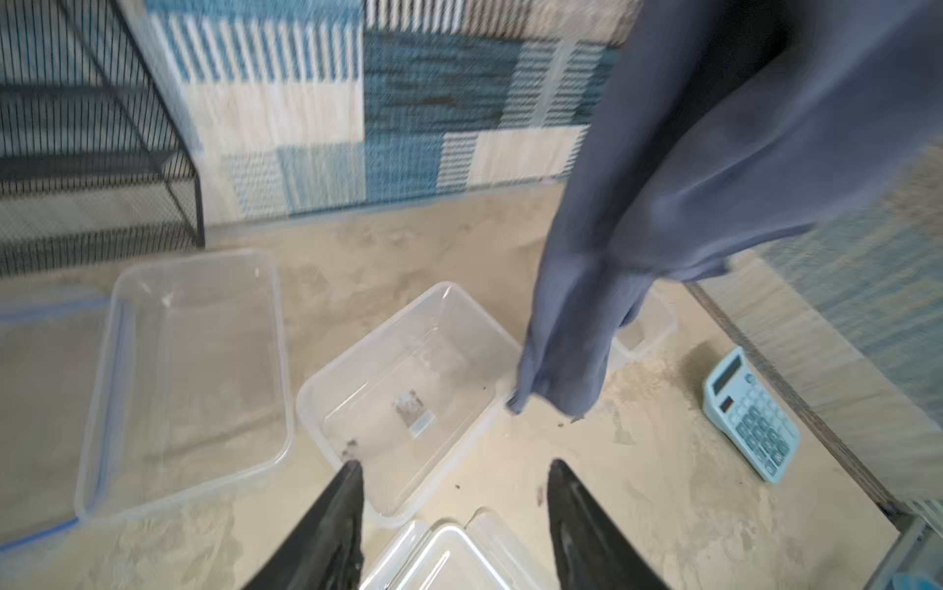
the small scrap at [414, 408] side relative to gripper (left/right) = Left
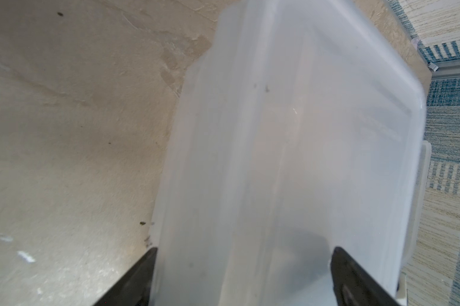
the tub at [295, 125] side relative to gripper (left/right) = Right
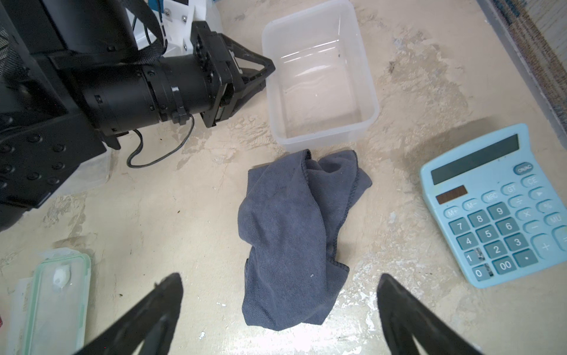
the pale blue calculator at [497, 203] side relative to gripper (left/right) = Right
